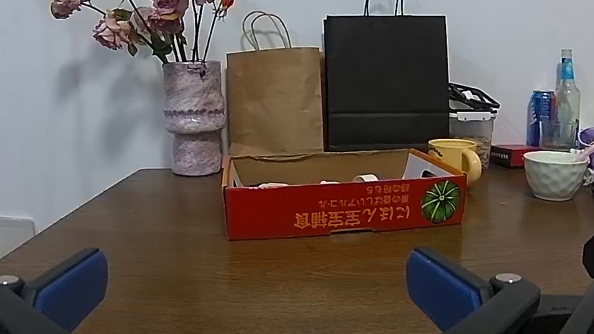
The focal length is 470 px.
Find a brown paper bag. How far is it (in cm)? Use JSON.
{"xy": [272, 89], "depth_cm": 98.3}
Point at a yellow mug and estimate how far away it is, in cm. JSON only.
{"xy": [461, 151], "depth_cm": 77.4}
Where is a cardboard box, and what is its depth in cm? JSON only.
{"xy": [419, 191], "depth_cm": 58.1}
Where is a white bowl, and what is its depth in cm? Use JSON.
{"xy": [555, 173], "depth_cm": 63.4}
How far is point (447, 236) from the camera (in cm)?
55.4
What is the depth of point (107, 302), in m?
0.417
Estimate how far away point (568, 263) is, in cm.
42.7
